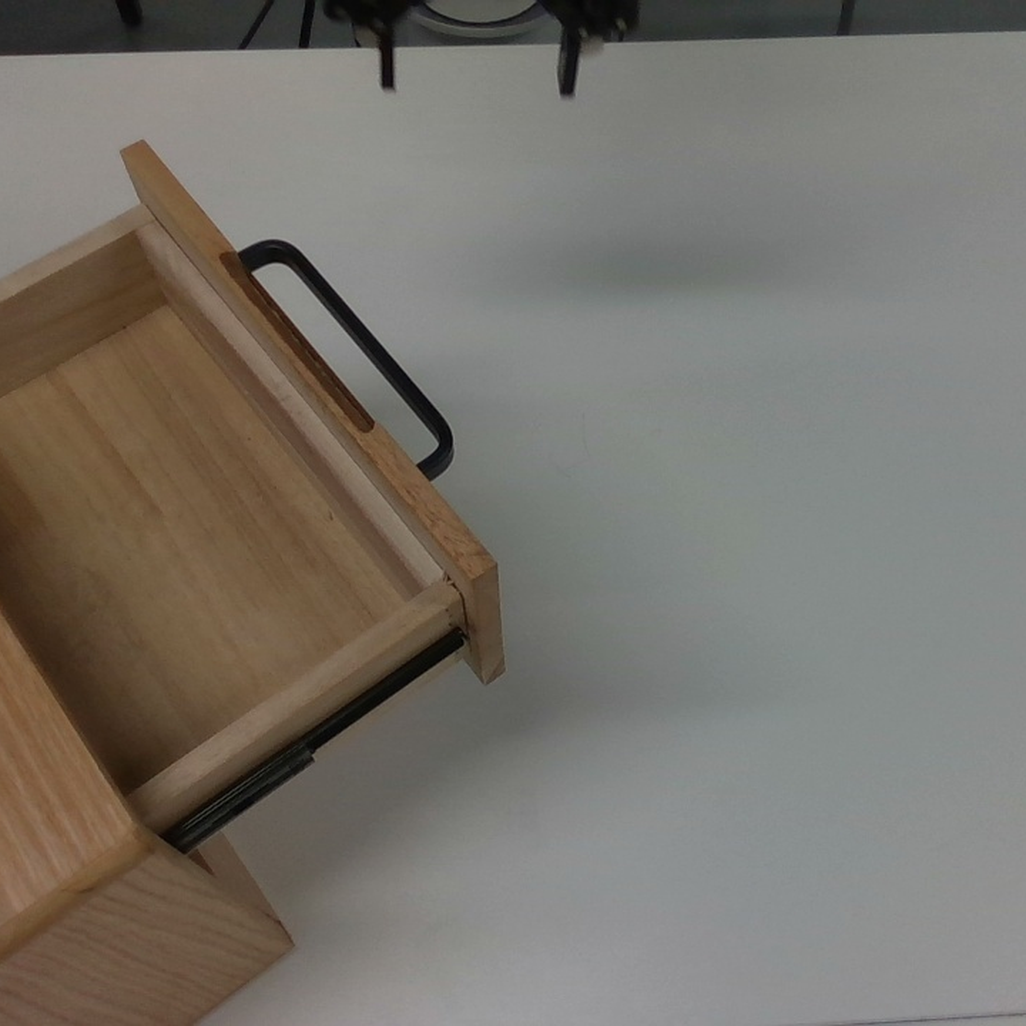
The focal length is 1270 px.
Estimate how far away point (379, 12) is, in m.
0.608
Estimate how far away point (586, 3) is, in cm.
62.8
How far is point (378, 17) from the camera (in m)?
0.611
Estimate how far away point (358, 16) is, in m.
0.615
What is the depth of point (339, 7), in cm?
60.4
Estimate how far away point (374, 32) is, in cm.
62.5
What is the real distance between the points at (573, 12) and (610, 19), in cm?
1.9
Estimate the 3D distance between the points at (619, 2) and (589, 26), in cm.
2.0
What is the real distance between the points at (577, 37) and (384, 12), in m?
0.095
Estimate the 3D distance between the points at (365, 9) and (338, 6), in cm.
1.4
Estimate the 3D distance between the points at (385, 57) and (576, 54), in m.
0.096
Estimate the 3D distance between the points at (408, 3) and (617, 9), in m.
0.101
